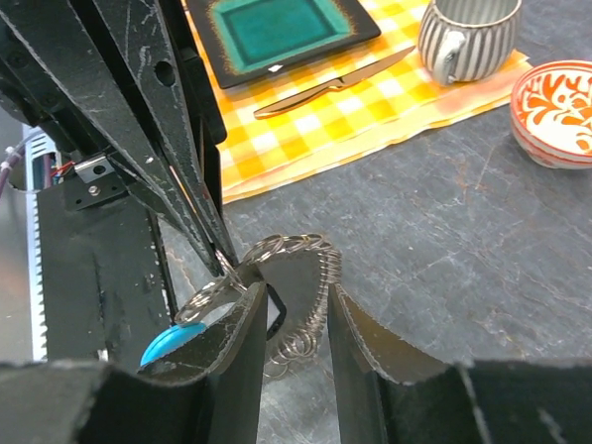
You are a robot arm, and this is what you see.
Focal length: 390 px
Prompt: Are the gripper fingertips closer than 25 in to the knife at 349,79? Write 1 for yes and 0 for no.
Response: 1

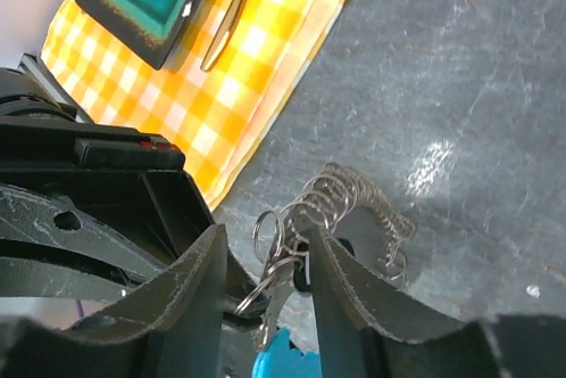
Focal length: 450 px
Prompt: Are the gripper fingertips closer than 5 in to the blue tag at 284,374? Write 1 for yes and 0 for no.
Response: 1

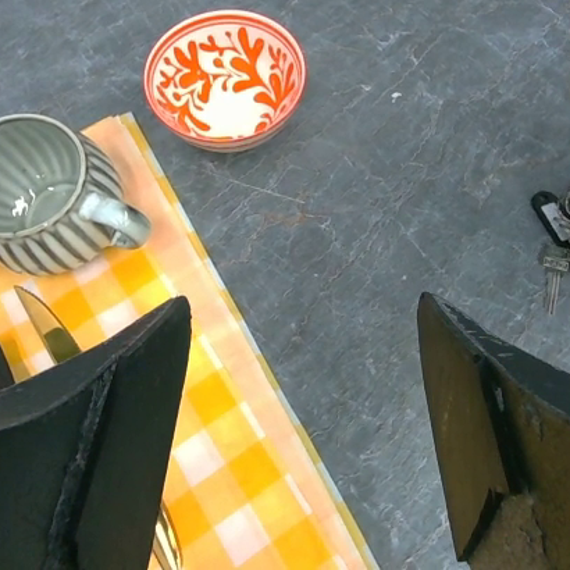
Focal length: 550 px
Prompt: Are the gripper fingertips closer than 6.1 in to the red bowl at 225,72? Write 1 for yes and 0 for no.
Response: 0

